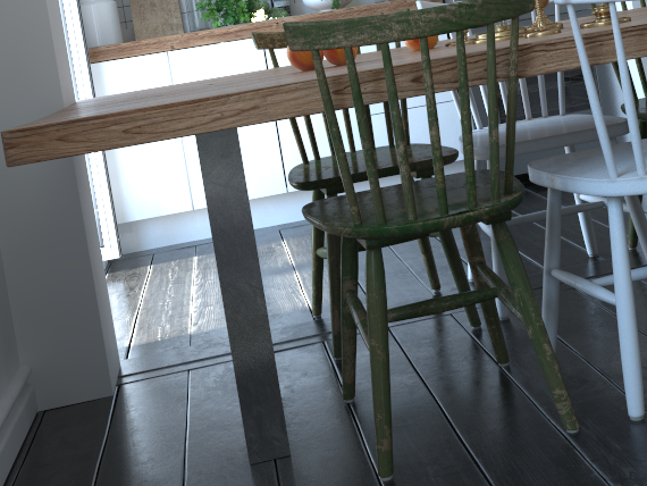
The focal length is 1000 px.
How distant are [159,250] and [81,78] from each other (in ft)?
2.69

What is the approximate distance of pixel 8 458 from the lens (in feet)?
7.31

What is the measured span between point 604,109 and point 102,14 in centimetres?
219

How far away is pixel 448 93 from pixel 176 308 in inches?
65.0

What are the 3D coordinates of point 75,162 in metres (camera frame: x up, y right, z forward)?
(0.20, -0.61, 2.50)

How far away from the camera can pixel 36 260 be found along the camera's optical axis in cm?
250

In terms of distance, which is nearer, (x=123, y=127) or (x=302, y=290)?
(x=123, y=127)

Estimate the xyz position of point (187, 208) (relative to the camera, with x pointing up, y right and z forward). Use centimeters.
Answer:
(15, -57, 427)

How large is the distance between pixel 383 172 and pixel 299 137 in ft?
1.29

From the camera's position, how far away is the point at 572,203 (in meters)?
3.79

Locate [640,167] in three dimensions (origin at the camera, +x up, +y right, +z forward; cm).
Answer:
(14, 59, 183)

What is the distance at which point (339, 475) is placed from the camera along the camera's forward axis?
1.93 metres

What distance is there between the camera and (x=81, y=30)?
3.83 metres

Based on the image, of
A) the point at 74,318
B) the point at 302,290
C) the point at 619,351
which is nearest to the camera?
the point at 619,351

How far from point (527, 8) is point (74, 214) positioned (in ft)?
4.18

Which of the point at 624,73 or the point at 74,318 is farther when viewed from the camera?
the point at 74,318

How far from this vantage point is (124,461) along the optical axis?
2.18 metres

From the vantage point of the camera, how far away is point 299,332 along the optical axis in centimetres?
280

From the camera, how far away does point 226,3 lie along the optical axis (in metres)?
4.19

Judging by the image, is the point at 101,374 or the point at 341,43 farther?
the point at 101,374

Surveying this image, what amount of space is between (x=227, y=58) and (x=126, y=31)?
684 mm

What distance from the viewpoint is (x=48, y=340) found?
254cm

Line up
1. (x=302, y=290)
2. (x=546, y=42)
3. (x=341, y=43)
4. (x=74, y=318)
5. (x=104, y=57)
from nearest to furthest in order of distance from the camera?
(x=341, y=43)
(x=546, y=42)
(x=74, y=318)
(x=302, y=290)
(x=104, y=57)
